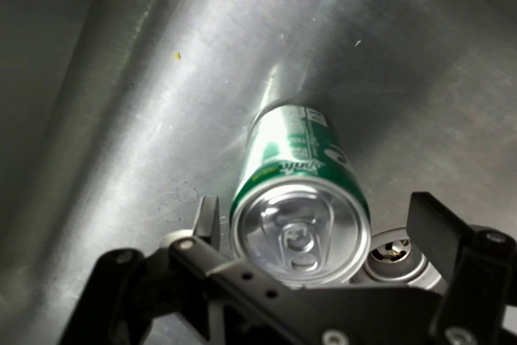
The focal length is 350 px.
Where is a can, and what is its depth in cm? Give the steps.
Location: (298, 213)
Endpoints: (233, 201), (360, 189)
Size in pixels = sqrt((360 - 233)^2 + (201 - 189)^2) = 128 px
True size ≈ 5.0 cm
Depth = focal length * true size / size in pixels = 350 * 5.0 / 128 = 13.7 cm
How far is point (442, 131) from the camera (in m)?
0.221
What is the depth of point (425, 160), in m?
0.230
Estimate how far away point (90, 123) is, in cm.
22.4
